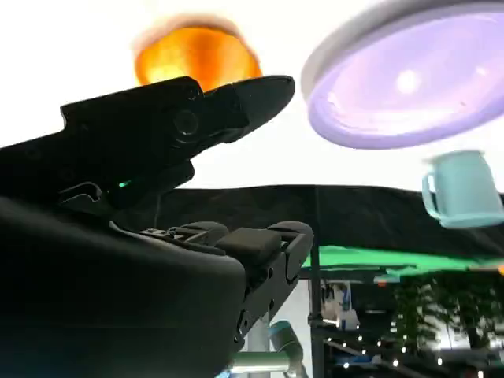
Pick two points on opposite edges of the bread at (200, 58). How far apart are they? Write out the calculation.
True size ≈ 9.6 cm
Opposite edges: (140, 52), (258, 65)
Size in the image = √((258 - 140)² + (65 - 52)²) = 119 px
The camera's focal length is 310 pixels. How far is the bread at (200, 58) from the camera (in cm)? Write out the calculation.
Distance from the camera = focal length · true size / size in the image = 310 · 9.6 / 119 = 25.0 cm
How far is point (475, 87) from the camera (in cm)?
29.2
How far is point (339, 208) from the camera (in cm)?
87.9
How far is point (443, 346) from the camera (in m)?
3.703
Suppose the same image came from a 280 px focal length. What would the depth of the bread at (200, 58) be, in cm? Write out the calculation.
Distance from the camera = focal length · true size / size in the image = 280 · 9.6 / 119 = 22.6 cm
